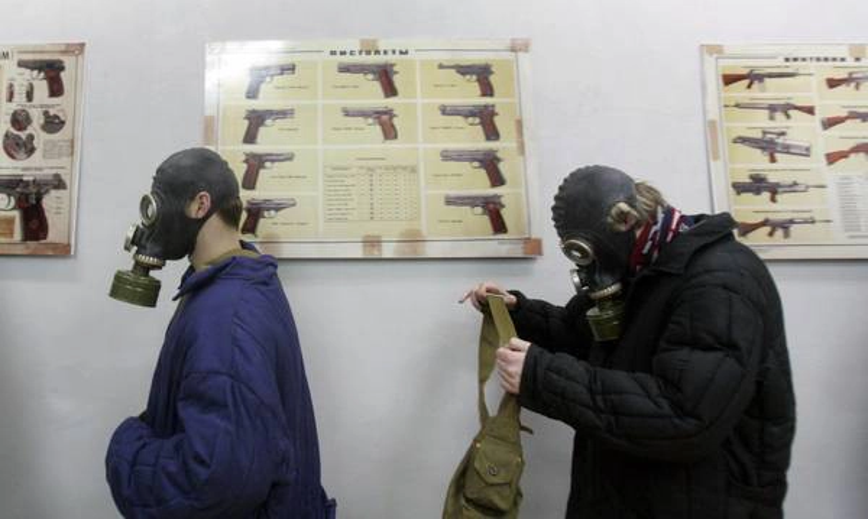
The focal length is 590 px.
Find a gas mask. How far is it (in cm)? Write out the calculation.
Pixel: (598, 240)
Edges: (592, 166), (606, 340)
Size in pixels = √((606 − 592)² + (340 − 166)²) = 175 px
Actual size ≈ 31.1 cm
Depth = focal length × actual size ÷ size in pixels = 590 × 31.1 ÷ 175 = 104.9 cm
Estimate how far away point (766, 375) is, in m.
0.917
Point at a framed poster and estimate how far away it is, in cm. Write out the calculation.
Pixel: (376, 145)
Edges: (206, 122), (533, 171)
Size in pixels = √((533 − 206)² + (171 − 122)²) = 331 px
Actual size ≈ 85.1 cm
Depth = focal length × actual size ÷ size in pixels = 590 × 85.1 ÷ 331 = 151.7 cm
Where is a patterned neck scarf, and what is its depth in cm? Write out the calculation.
Pixel: (657, 236)
Edges: (630, 268), (680, 211)
Size in pixels = √((680 − 630)² + (268 − 211)²) = 76 px
Actual size ≈ 13.2 cm
Depth = focal length × actual size ÷ size in pixels = 590 × 13.2 ÷ 76 = 102.5 cm
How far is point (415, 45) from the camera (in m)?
1.541
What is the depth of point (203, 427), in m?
0.826
